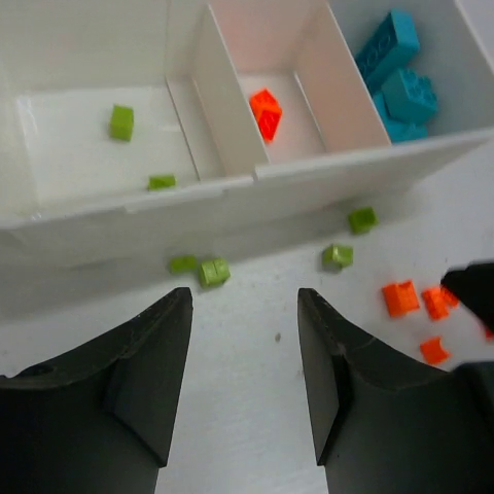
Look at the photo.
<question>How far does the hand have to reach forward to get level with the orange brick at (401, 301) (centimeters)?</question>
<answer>about 7.1 cm</answer>
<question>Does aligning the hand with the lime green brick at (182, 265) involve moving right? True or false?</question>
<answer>false</answer>
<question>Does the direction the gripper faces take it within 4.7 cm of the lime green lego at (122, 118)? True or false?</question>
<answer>false</answer>
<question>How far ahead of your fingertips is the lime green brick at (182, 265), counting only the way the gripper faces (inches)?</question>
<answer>about 2.8 in</answer>
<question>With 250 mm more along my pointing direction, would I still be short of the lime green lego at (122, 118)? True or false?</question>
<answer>false</answer>
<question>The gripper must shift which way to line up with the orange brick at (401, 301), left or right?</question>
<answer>right</answer>
